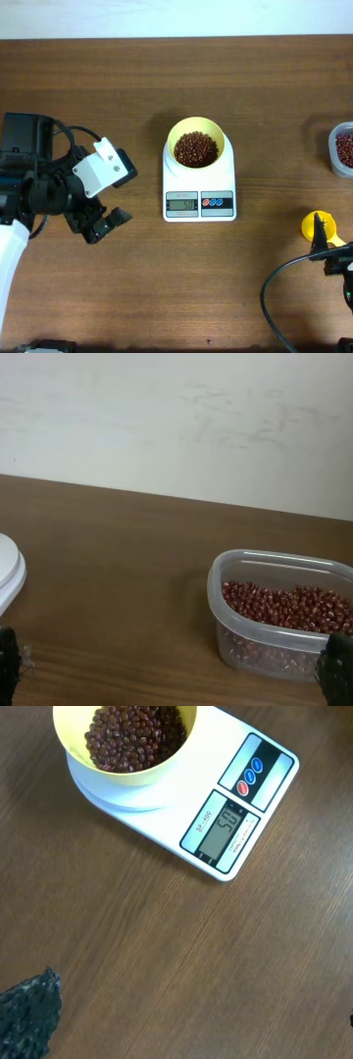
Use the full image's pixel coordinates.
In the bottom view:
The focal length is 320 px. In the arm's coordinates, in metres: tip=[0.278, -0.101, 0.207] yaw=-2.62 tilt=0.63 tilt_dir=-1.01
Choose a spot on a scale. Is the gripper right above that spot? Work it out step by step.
Scale: at (222, 814)
Going straight down, the gripper lands at: (215, 957)
Gap right in the picture: about 0.004 m
Gap up in the picture: about 0.138 m
Picture right, in the arm's axes = (cos(yaw), sin(yaw)) = (cos(-2.62), sin(-2.62)) = (-0.867, -0.498)
Picture up, in the arm's axes = (-sin(yaw), cos(yaw)) = (0.498, -0.867)
Move = gap right * picture right + gap up * picture up = 0.004 * (-0.867, -0.498) + 0.138 * (0.498, -0.867) = (0.065, -0.122) m
New position = tip + move = (0.278, -0.101) + (0.065, -0.122) = (0.343, -0.223) m
Length of the move = sqrt(0.065^2 + (-0.122)^2) = 0.138 m
Lined up (within 0.02 m)? 0.138 >= 0.02, so no
